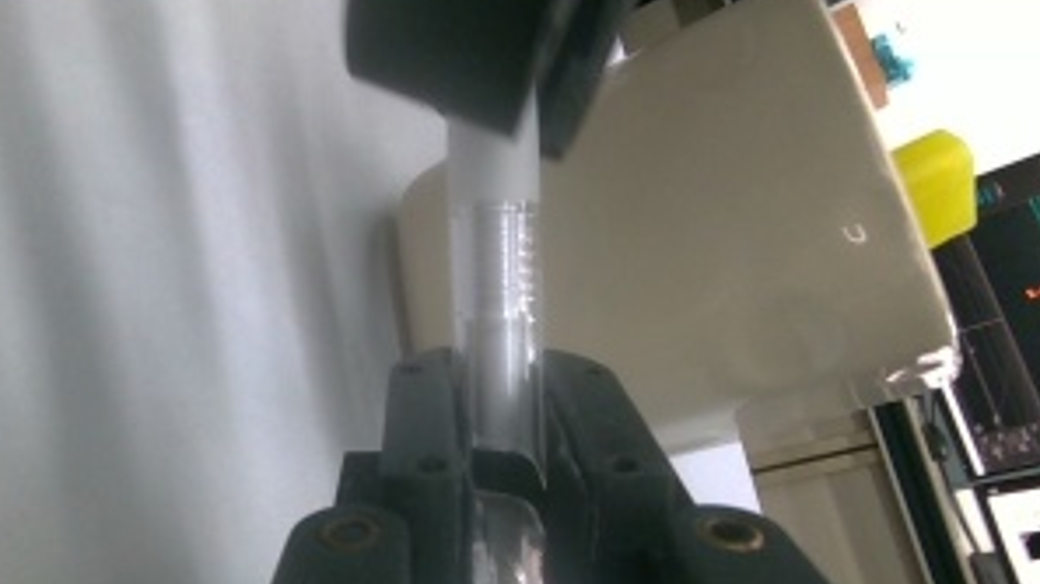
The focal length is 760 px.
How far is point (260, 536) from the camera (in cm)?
13.5
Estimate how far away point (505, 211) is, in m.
0.090
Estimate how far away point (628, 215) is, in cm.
15.1
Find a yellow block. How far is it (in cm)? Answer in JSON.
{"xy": [933, 162], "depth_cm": 15.3}
